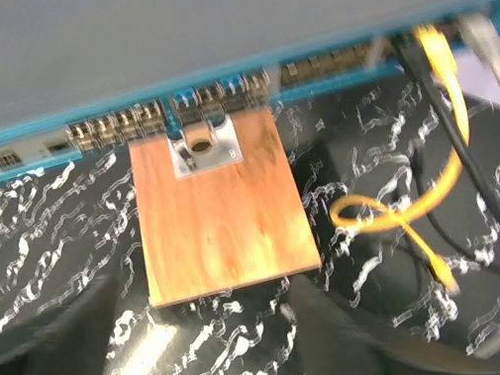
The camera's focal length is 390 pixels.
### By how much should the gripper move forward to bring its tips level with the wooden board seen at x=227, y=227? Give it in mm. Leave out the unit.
260

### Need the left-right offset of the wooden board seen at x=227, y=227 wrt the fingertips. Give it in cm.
right 2.8

